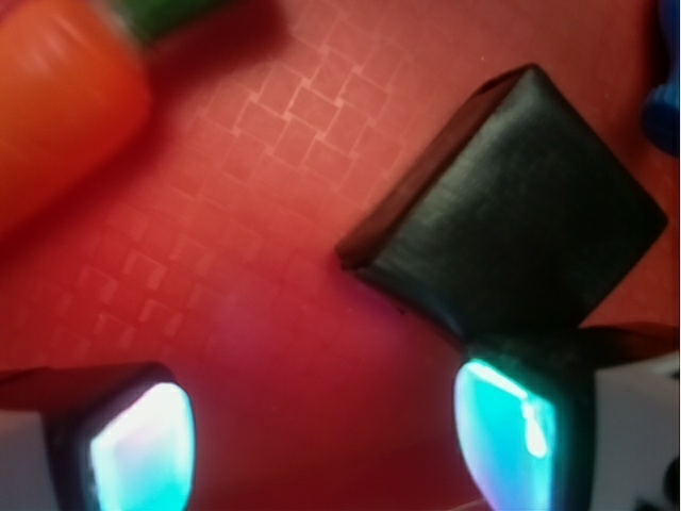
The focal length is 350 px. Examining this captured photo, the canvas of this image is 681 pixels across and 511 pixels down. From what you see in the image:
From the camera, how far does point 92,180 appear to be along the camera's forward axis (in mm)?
88

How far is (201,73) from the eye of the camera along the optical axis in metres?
0.086

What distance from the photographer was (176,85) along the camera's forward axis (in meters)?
0.086

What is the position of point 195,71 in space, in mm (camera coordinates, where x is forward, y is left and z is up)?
(86, 32, 48)

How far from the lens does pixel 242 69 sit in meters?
0.087

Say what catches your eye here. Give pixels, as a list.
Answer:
- black block [511, 224]

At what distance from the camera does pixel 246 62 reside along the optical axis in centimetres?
8.6

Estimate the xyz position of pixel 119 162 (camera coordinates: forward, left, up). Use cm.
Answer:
(8.8, 5.2, 2.5)

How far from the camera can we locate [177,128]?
0.088 meters

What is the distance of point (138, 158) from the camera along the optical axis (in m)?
0.088

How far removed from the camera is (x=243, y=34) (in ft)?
0.281
